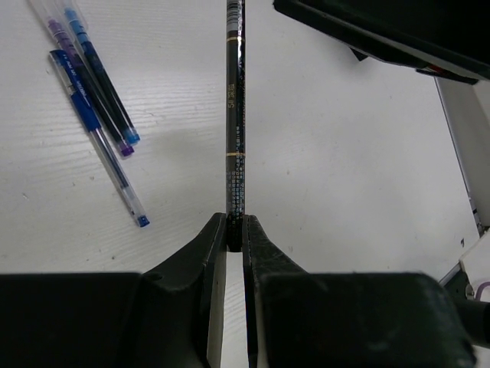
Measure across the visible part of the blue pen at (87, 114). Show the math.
True size ≈ 14.6 cm
Edges: (56, 49), (142, 226)
Size in the image = √((142 - 56)² + (226 - 49)²) = 197 px
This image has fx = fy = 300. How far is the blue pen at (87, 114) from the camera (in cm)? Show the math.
Depth = focal length · true size / size in the image = 300 · 14.6 / 197 = 22.2 cm
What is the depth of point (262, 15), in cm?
35.3
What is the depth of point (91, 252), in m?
0.219
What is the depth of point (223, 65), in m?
0.310
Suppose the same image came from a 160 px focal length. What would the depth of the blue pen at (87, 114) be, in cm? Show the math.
Depth = focal length · true size / size in the image = 160 · 14.6 / 197 = 11.9 cm
